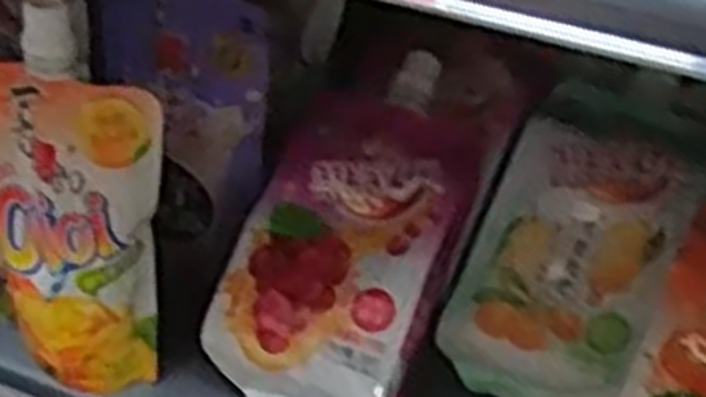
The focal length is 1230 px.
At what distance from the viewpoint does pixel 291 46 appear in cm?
54.4

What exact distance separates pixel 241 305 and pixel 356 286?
1.91 inches

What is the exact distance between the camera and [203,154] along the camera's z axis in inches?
20.93

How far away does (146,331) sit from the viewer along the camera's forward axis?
0.51 meters

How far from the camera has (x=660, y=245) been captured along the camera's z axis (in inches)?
19.69

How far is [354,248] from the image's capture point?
49.9 cm

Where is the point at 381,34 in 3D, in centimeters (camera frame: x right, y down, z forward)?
(1.3, -7.3, 55.2)

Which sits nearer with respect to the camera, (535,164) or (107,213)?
(107,213)

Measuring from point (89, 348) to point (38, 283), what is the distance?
0.04 meters

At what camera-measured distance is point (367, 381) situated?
475mm

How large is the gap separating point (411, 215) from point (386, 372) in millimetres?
66

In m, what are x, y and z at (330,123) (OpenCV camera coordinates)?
(-0.010, -0.033, 0.532)

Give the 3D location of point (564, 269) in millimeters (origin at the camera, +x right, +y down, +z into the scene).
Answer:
(86, 29, 512)

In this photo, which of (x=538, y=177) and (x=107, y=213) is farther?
(x=538, y=177)

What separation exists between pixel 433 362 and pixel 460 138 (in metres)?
0.10

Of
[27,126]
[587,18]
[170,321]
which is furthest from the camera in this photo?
[170,321]

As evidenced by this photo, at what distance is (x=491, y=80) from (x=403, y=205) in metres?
0.09

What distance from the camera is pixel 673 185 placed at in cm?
51.3

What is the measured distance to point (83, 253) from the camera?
1.546 feet

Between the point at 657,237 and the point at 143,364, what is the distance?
0.713 feet

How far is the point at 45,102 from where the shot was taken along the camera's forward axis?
44.4 centimetres

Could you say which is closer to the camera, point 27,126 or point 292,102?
point 27,126

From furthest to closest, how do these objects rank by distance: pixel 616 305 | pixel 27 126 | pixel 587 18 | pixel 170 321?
pixel 170 321, pixel 616 305, pixel 27 126, pixel 587 18
